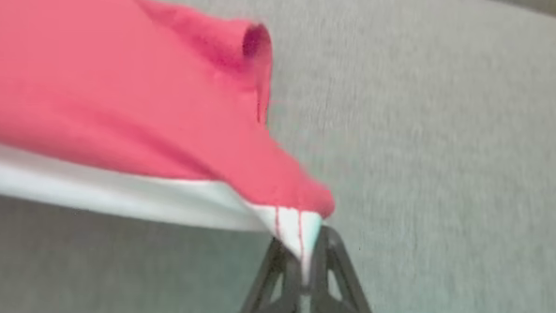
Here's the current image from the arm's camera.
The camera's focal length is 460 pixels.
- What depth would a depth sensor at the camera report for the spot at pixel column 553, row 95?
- Roughly 23.5 centimetres.
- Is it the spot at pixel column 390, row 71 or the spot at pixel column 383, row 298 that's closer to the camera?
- The spot at pixel column 383, row 298.
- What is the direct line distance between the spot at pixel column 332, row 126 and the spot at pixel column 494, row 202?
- Roughly 7.4 centimetres.
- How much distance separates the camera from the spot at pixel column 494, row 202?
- Roughly 18.5 centimetres.
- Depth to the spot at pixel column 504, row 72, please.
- Roughly 24.1 centimetres.
